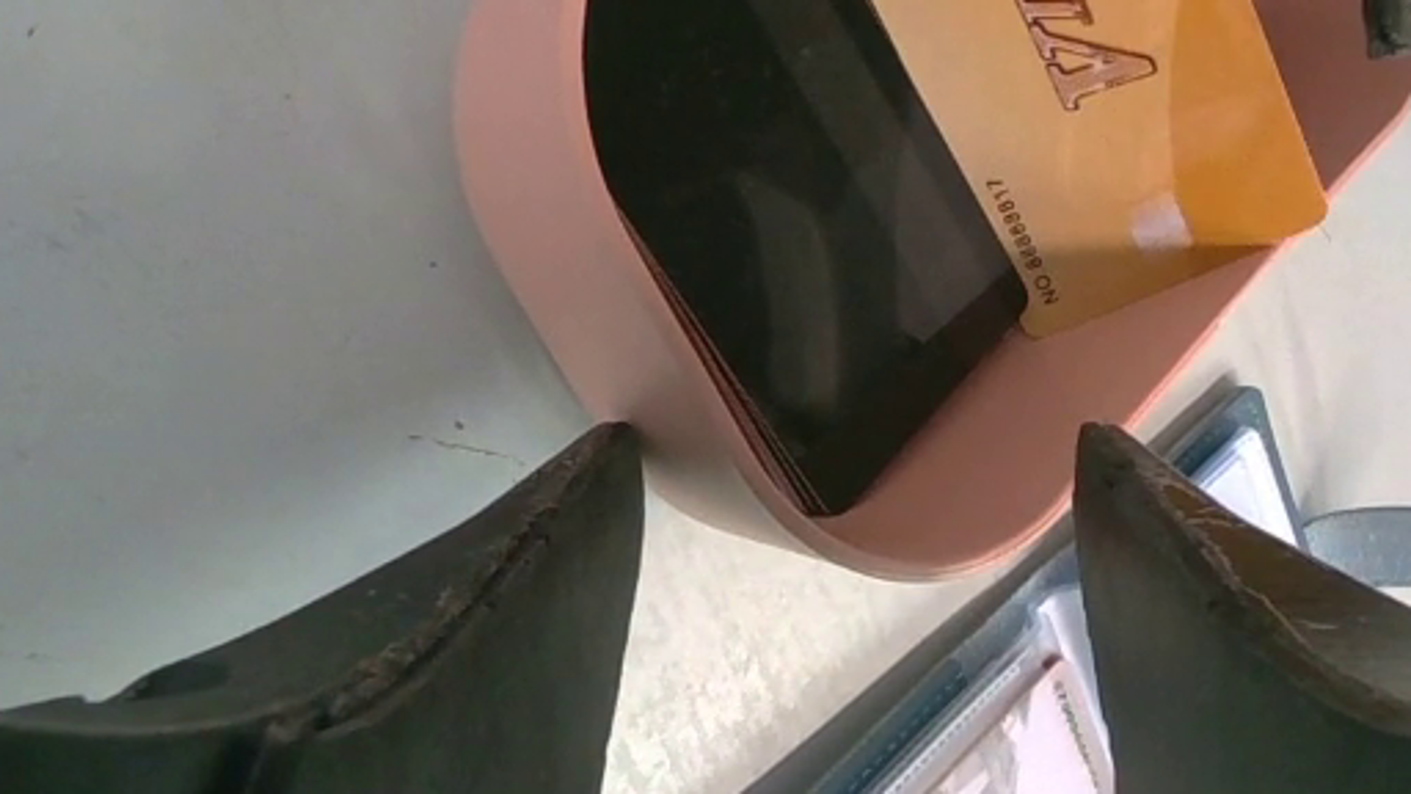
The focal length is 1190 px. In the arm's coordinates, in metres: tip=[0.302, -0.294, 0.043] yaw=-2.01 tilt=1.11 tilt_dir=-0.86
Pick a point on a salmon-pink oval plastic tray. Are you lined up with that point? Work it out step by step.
Salmon-pink oval plastic tray: pixel (963, 503)
Going straight down, the gripper lands at: (762, 444)
Offset right in the image ≈ 0.017 m
Offset up in the image ≈ -0.008 m
Image right, in the arm's axes = (cos(yaw), sin(yaw)) = (cos(-2.01), sin(-2.01)) = (-0.425, -0.905)
Image up, in the arm's axes = (-sin(yaw), cos(yaw)) = (0.905, -0.425)
Move = offset right × image right + offset up × image up = 0.017 × (-0.425, -0.905) + (-0.008) × (0.905, -0.425) = (-0.014, -0.012) m
Target = tip + move = (0.302, -0.294) + (-0.014, -0.012) = (0.288, -0.306) m
Distance to move = √((-0.014)² + (-0.012)²) = 0.018 m
Lined up (within 0.02 m)? 0.018 < 0.02, so yes
